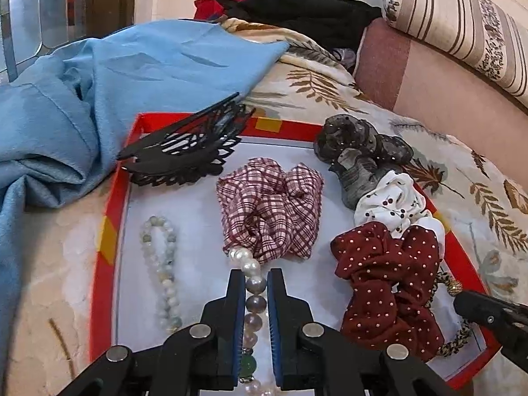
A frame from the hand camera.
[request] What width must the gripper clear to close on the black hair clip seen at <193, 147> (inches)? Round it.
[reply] About 2 in.
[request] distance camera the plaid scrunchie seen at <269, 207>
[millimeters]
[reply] About 157 mm.
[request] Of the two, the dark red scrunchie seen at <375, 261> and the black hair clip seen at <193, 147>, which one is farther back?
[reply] The black hair clip.
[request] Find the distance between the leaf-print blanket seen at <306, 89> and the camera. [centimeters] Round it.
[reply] About 42 cm.
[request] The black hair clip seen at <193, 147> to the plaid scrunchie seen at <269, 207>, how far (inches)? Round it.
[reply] About 3 in.
